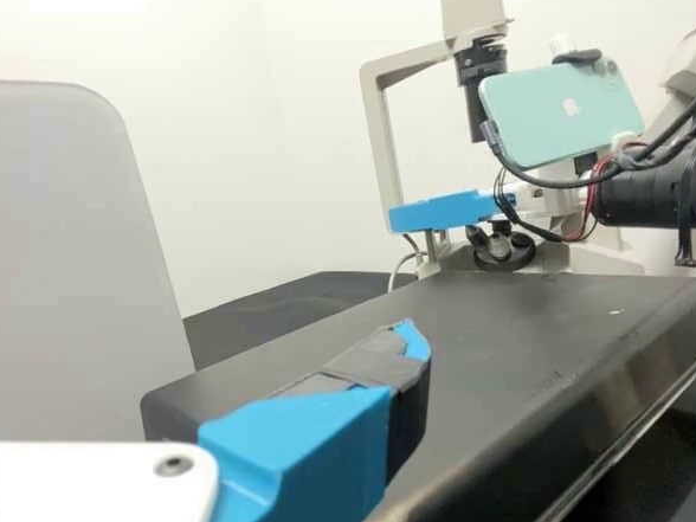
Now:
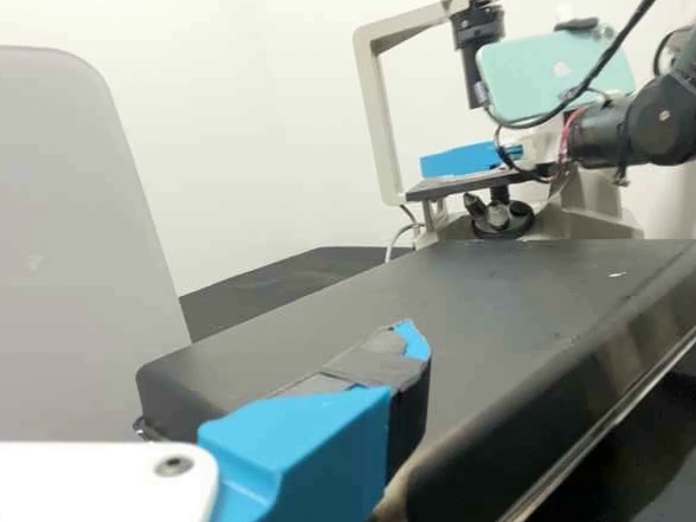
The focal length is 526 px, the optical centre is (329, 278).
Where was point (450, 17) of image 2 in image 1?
[454, 54]
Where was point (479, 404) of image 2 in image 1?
[479, 442]
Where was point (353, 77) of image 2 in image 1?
[358, 107]
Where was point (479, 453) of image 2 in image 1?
[479, 492]
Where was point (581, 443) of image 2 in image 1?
[580, 482]
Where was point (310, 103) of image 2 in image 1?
[316, 132]
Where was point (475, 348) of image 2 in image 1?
[475, 384]
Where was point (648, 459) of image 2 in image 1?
[647, 497]
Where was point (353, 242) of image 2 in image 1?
[356, 267]
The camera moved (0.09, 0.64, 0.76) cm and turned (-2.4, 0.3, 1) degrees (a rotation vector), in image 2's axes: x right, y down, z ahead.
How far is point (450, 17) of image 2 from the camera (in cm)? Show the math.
Match in image 1: (454, 54)
Lens distortion: small
With the camera's turn undone = (454, 54) rotated by (2.4, -0.3, -1) degrees = (449, 26)
Disparity in y = 26 - 17 = 9 px, too small to triangulate
Depth by eye ≈ 63.8 cm
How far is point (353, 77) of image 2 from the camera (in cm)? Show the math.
Match in image 1: (358, 107)
Lens distortion: small
With the camera's turn undone = (358, 107) rotated by (2.4, -0.3, -1) degrees = (352, 82)
Disparity in y = 82 - 77 = 5 px, too small to triangulate
Depth by eye ≈ 119.1 cm
